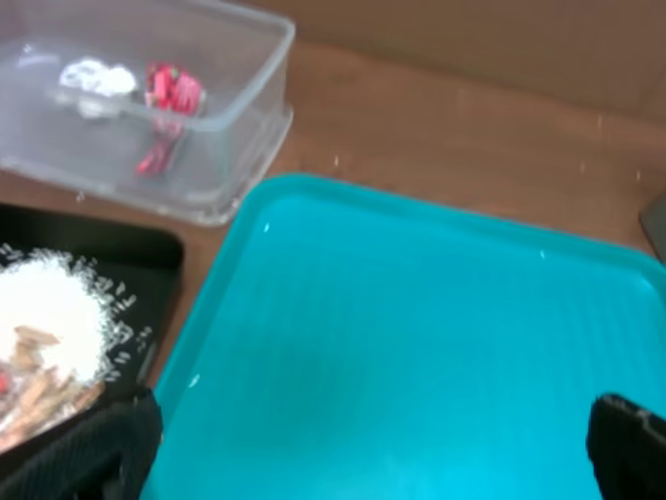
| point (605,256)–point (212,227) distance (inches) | 14.3 |
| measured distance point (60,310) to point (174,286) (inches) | 3.1 |
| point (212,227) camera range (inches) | 15.6 |
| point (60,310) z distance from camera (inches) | 13.0 |
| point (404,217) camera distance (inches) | 16.6 |
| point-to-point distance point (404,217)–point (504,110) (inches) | 10.3 |
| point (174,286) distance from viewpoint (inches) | 13.1 |
